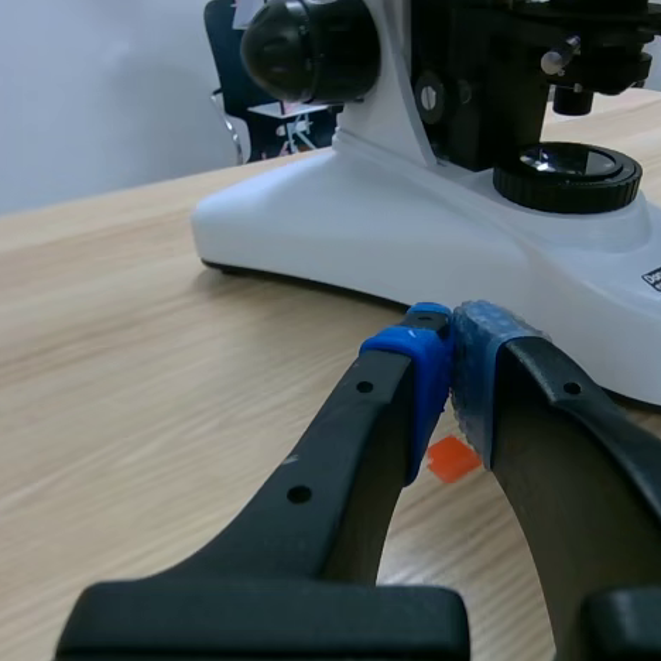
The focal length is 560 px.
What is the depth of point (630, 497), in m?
0.070
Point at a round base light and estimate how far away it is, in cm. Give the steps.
Pixel: (569, 175)
Opposite edges: (493, 173), (638, 183)
Size in the image = √((638 − 493)² + (183 − 173)²) = 145 px
Actual size ≈ 6.2 cm
Distance from the camera = focal length × actual size ÷ size in the image = 560 × 6.2 ÷ 145 = 23.9 cm
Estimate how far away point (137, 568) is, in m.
0.181
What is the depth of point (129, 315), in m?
0.305
